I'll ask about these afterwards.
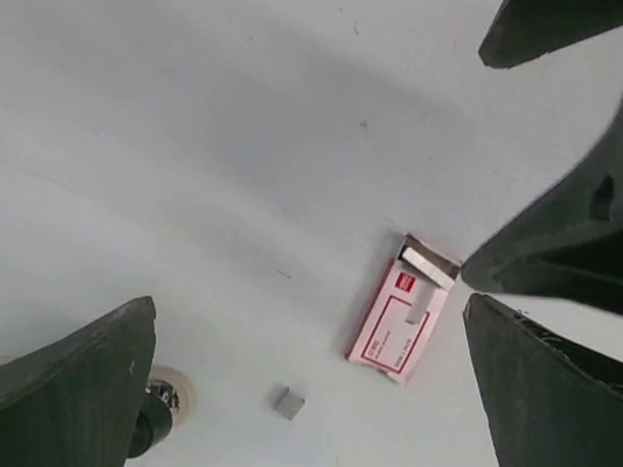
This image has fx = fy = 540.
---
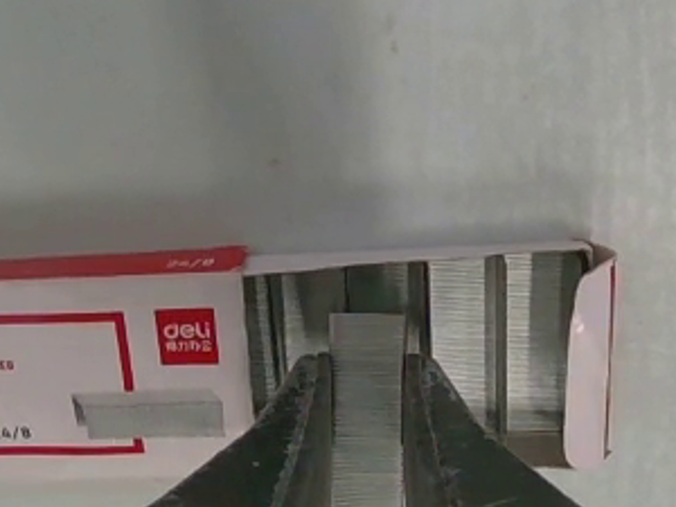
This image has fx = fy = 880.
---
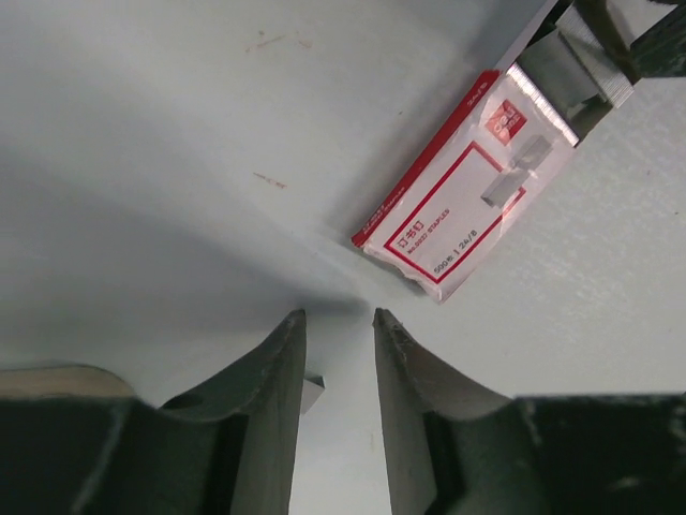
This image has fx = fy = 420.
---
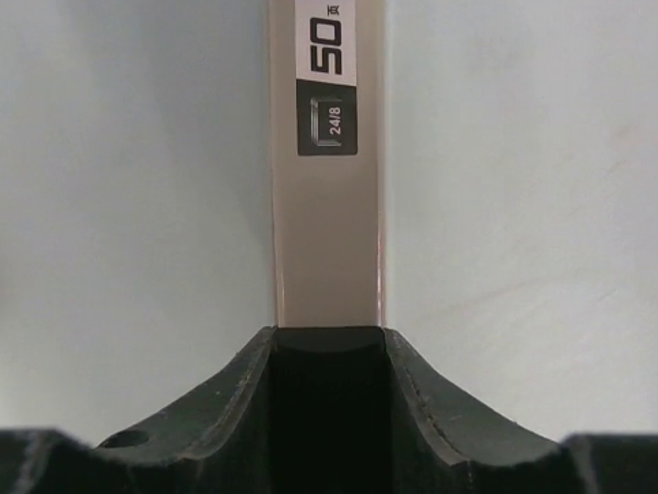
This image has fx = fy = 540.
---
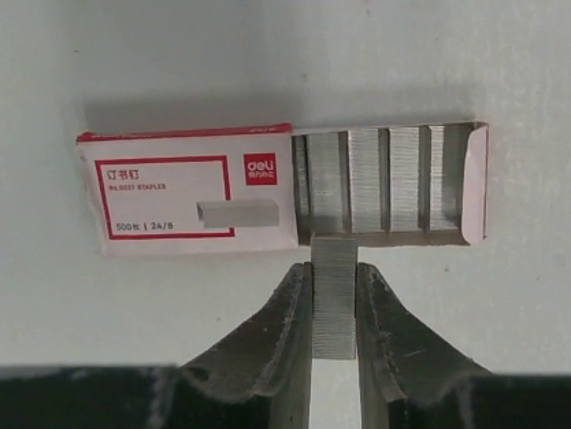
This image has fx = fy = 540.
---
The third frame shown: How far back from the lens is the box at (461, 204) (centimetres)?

13.1cm

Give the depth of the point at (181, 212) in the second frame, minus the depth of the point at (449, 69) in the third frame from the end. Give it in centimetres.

3.0cm

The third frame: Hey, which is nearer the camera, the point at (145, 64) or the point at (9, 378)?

the point at (145, 64)

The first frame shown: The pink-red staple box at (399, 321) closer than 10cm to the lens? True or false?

false

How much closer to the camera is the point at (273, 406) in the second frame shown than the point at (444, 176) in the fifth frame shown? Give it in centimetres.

4.9cm

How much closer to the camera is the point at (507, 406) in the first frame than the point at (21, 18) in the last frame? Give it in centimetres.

6.1cm

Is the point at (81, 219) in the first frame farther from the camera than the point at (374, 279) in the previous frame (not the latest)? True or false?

true

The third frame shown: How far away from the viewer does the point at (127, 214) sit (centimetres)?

12.4cm

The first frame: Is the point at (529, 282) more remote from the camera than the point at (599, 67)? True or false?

false

